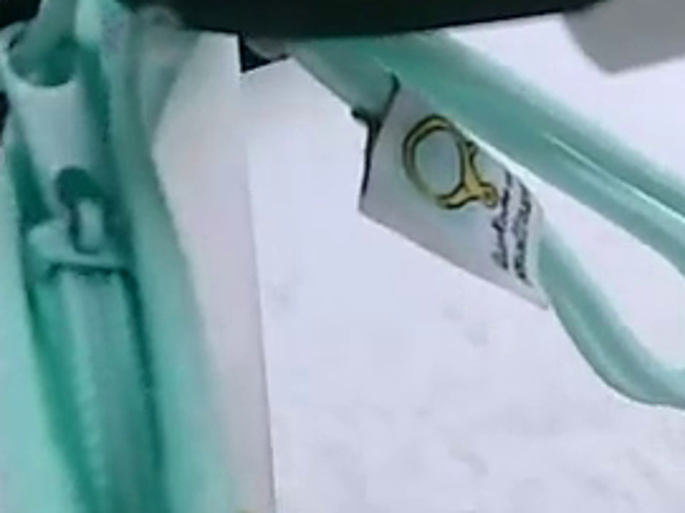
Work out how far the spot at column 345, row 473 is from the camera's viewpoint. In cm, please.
35.2 centimetres.
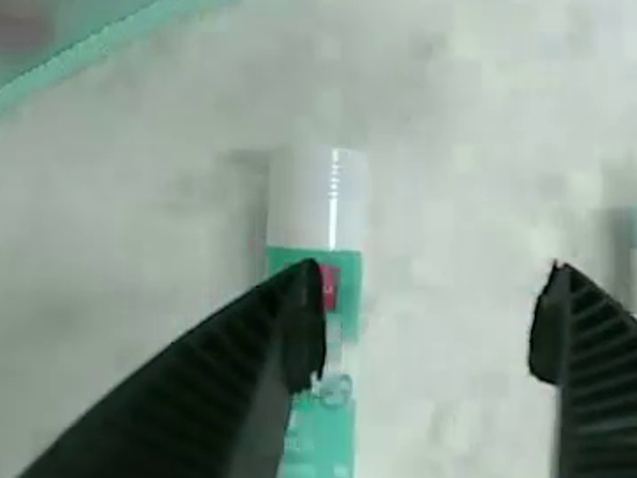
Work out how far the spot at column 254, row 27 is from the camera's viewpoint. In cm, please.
17.7 centimetres.
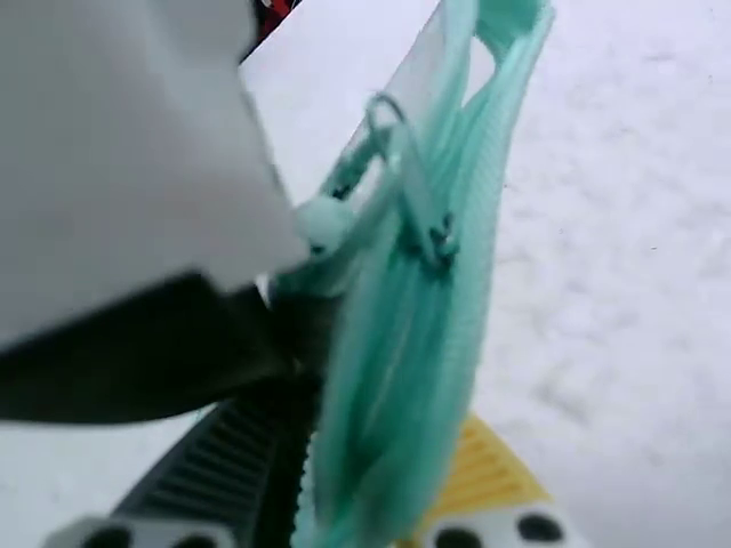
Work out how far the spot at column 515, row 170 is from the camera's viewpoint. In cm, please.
28.6 centimetres.
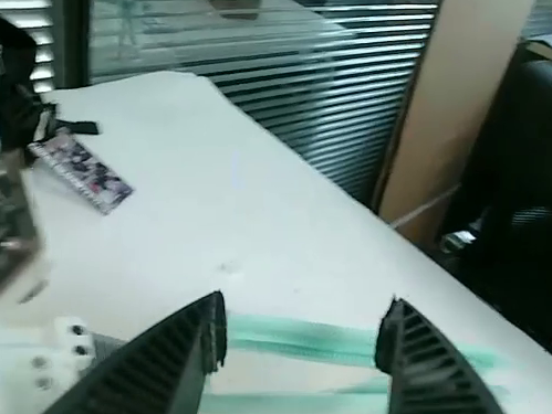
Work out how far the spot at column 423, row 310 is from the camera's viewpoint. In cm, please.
47.8 centimetres.
